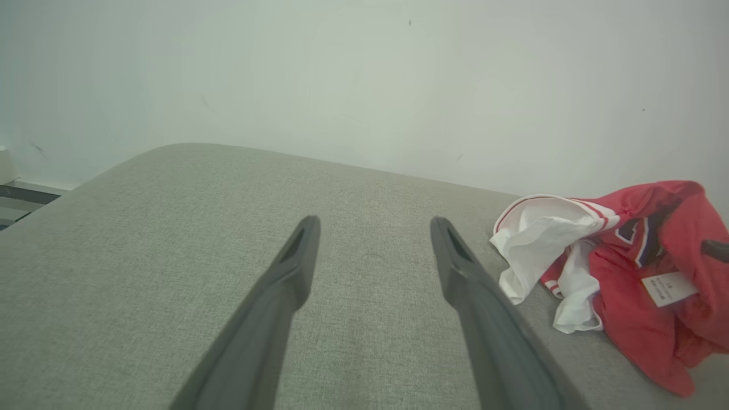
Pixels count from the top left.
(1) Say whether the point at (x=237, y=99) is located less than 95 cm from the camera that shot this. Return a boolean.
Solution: True
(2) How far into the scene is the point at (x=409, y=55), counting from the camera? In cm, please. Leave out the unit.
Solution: 55.8
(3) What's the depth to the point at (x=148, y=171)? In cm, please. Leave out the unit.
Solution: 36.0
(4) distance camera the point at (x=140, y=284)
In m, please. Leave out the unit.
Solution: 0.211
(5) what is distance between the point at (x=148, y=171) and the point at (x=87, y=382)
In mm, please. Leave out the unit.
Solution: 289
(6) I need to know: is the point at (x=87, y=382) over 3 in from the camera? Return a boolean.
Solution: True
